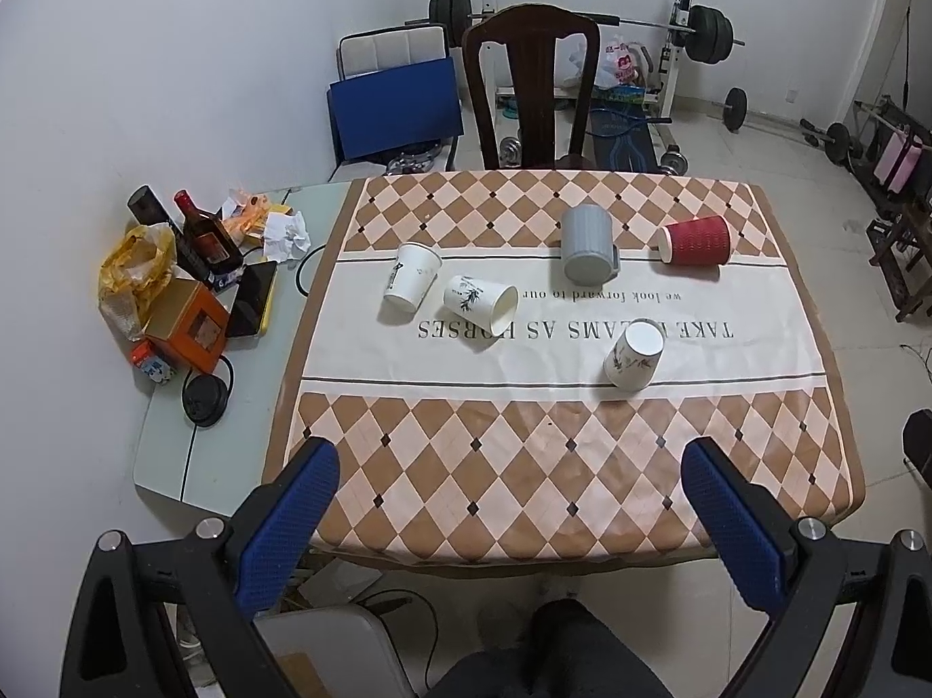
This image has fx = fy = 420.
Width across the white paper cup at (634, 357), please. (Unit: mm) roughly 62 mm
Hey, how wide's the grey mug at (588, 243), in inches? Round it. roughly 3 in
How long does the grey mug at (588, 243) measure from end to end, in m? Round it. roughly 0.13 m
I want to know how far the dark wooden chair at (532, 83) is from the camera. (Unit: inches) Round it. roughly 45 in
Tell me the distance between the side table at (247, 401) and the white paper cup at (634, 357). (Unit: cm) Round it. roughly 57 cm
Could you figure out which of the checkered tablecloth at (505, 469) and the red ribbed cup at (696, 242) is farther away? the red ribbed cup
